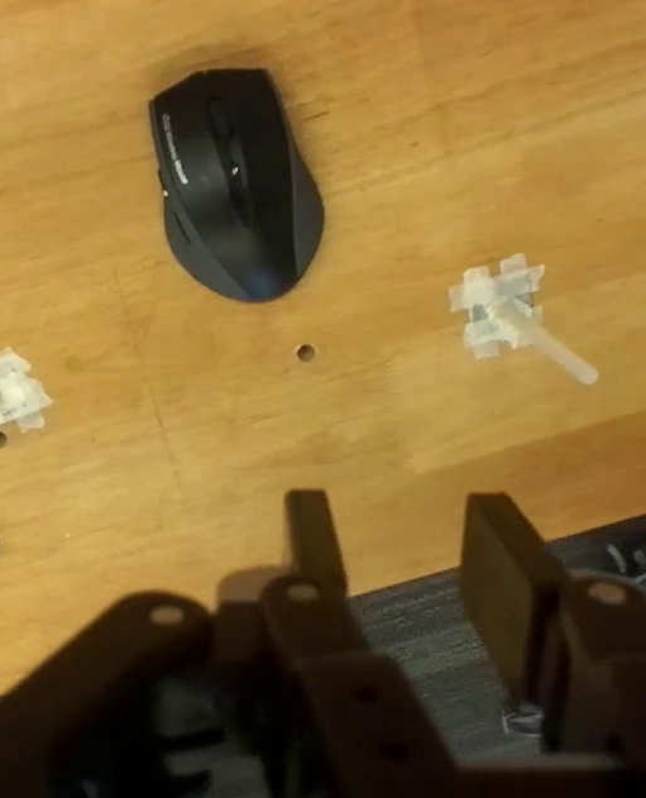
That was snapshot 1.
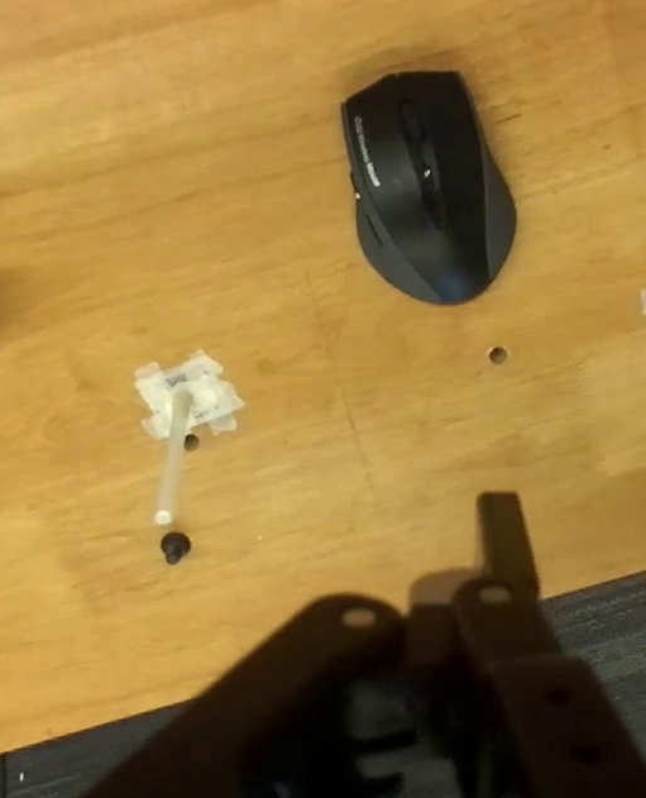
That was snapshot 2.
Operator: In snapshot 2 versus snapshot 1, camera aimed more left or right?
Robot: left
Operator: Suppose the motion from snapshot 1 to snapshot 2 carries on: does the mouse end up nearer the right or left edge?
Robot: right
